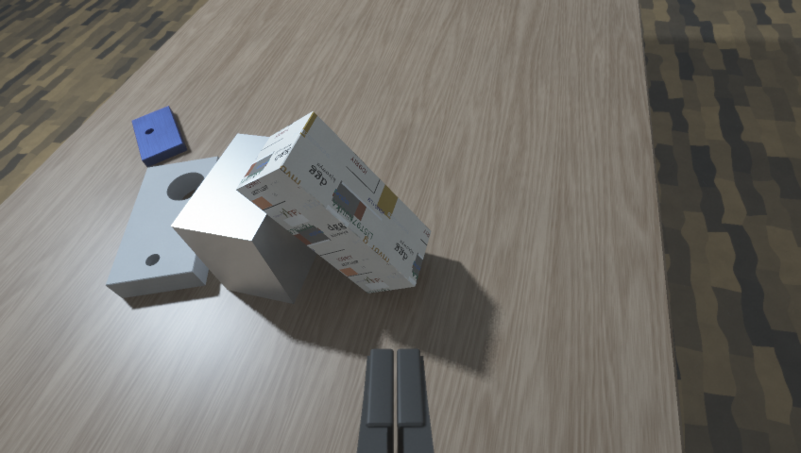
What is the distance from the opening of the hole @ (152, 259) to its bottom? approx. 0.2 in
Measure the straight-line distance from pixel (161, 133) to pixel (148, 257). approx. 5.9 in
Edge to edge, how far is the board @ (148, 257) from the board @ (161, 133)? approx. 1.0 in
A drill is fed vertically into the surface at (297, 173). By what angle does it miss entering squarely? approx. 58°
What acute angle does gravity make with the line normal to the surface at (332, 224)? approx. 90°
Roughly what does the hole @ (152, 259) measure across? approx. 0.4 in
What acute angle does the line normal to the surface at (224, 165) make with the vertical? approx. 0°
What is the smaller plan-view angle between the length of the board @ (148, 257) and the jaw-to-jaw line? approx. 85°
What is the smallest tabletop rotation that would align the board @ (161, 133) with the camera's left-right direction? approx. 61°
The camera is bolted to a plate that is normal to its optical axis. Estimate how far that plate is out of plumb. approx. 52°
